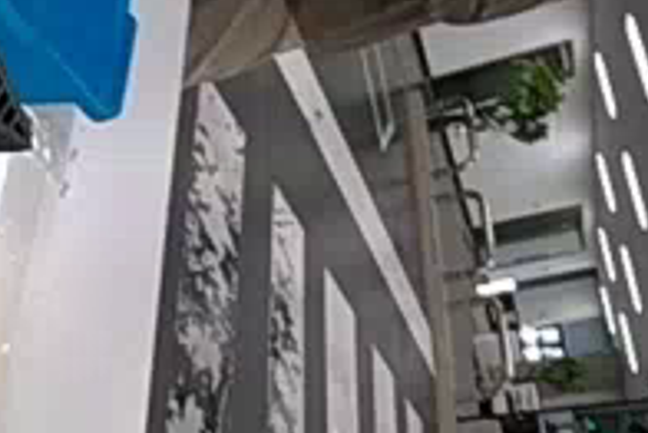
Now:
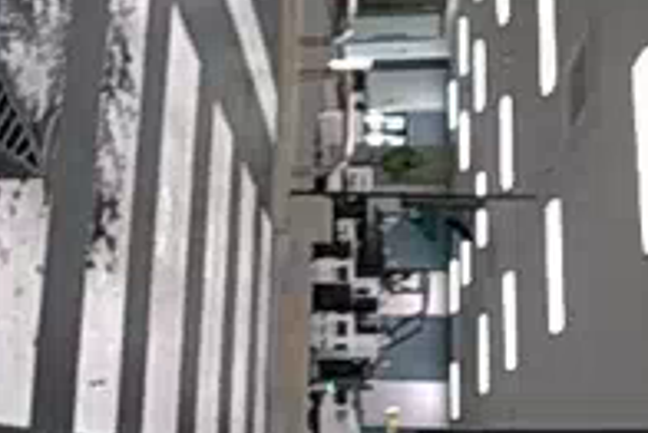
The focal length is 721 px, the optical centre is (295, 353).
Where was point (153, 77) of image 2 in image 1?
[313, 333]
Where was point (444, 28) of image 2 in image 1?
[585, 241]
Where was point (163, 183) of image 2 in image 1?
[331, 430]
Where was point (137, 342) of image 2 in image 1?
out of view
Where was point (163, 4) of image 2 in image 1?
[316, 270]
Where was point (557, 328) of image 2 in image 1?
out of view
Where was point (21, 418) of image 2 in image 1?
out of view
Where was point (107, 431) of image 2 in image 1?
out of view
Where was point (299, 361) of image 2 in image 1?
out of view
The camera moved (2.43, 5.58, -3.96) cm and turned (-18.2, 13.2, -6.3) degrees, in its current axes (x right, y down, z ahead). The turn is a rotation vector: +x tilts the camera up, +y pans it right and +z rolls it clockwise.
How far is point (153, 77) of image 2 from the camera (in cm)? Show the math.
Match in image 1: (313, 333)
Lens distortion: small
With the camera's turn undone = (313, 333) rotated by (18.2, -13.2, 6.3) degrees = (155, 83)
Shift in y = 83 − 77 = 6 px, too small to triangulate
Estimated depth ≈ 339.9 cm
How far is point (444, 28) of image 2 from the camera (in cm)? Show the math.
Match in image 1: (585, 241)
Lens distortion: small
With the camera's turn undone = (585, 241) rotated by (18.2, -13.2, 6.3) degrees = (446, 28)
Shift in x = 446 − 444 = 2 px, too small to triangulate
Estimated depth ≈ 1107.8 cm
